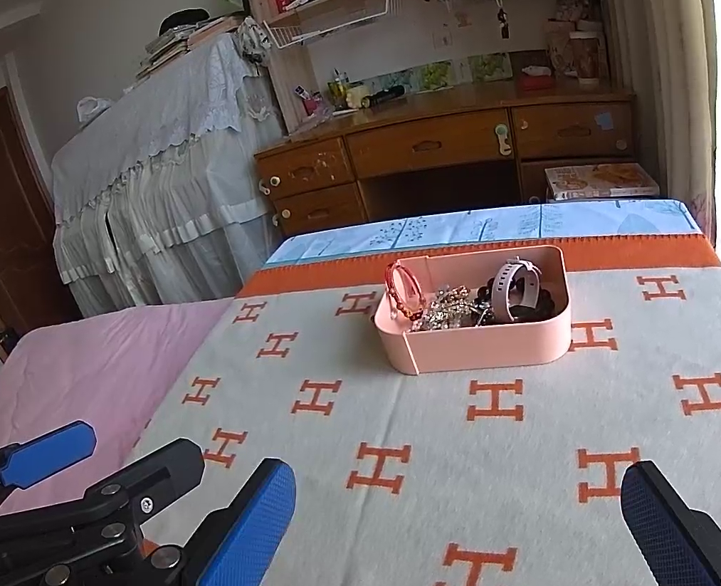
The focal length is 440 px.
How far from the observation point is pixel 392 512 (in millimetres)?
285

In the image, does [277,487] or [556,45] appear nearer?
[277,487]

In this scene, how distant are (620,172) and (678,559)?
1052mm

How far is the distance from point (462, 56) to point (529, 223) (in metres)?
1.263

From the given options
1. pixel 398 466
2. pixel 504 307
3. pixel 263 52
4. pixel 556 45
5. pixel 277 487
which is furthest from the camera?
pixel 263 52

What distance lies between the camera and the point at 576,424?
289 mm

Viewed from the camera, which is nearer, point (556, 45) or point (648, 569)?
point (648, 569)

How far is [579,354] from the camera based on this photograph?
34.6 cm

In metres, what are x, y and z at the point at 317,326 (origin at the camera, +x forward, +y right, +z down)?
(0.521, -0.051, 0.039)

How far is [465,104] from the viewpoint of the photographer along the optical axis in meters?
1.146

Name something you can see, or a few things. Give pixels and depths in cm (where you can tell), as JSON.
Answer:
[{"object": "pink tray", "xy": [483, 348], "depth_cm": 36.0}, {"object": "red bracelet", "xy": [404, 288]}, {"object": "pale pink watch", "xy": [512, 282]}]

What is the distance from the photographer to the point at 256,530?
90 mm

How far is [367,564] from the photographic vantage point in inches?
10.10

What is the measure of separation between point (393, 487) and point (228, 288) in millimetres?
1499

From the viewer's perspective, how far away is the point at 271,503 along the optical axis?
100 millimetres

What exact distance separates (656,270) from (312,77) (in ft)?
5.452

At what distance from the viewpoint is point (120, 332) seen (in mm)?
1095

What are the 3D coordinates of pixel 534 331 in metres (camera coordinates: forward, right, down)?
(0.336, 0.141, 0.030)
